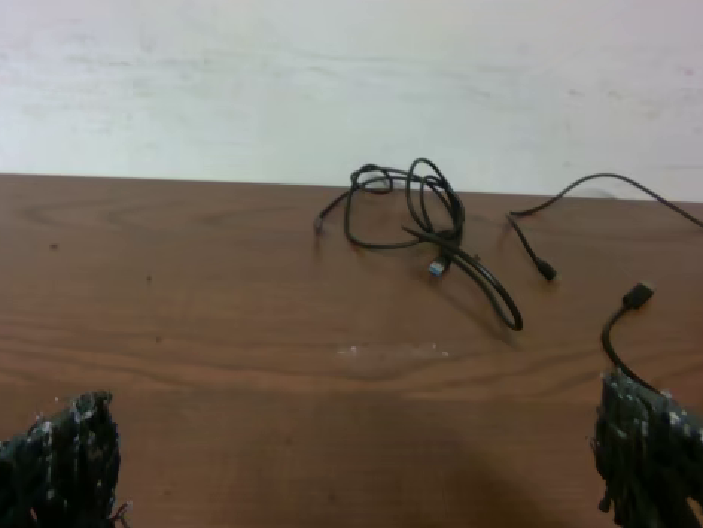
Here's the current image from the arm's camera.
What's the distance to the white wall at column 316, row 69 from the camera position?
~54.1 centimetres

Judging from the image, how far is point column 191, row 102 from the white wall at column 316, row 69?
~15.0 centimetres

What is the distance between point column 167, row 391 and point column 676, row 436, measured point to point?
~30.4 centimetres

Depth of point column 166, row 343 from the viewer?
~35.4 centimetres

How far does point column 167, row 391 lie from the point of view of this shot?
~31.7 centimetres

is point column 404, row 418 further away than 20 centimetres from cam
Write 1 for yes and 0 for no.
1

Which is nearer to us in this shot, point column 234, row 276 or point column 191, row 102?
point column 234, row 276

